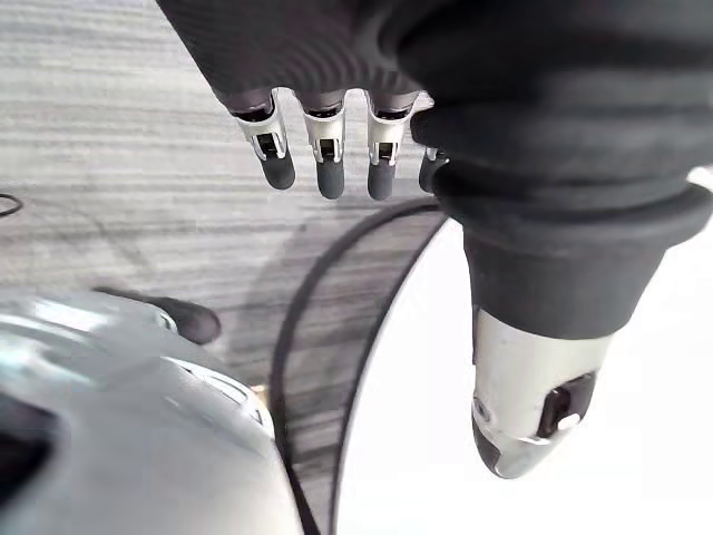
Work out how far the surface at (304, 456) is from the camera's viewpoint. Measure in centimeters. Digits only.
62.1
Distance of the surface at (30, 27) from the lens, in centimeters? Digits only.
47.0
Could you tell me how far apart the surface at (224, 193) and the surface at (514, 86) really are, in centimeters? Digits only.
58.0
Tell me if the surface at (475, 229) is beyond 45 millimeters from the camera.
Yes
